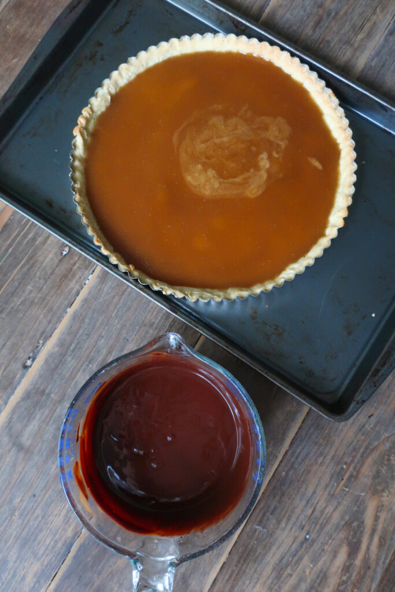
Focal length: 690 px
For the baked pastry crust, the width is 243 millimetres.
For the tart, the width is 243 millimetres.
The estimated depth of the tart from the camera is 596 millimetres.
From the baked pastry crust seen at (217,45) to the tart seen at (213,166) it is 107 millimetres.
